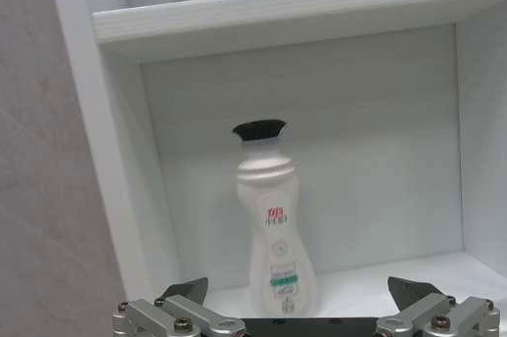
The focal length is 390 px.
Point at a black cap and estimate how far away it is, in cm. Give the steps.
Location: (262, 128)
Endpoints: (234, 133), (282, 127)
Span in pixels = √((282 - 234)² + (133 - 127)²) = 48 px
Actual span ≈ 3.4 cm
Distance from the camera = focal length · actual span / span in pixels = 390 · 3.4 / 48 = 27.6 cm
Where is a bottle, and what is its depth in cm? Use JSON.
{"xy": [282, 279], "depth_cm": 28.1}
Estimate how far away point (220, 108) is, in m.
0.34
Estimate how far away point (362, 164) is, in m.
0.36
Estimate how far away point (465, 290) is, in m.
0.30
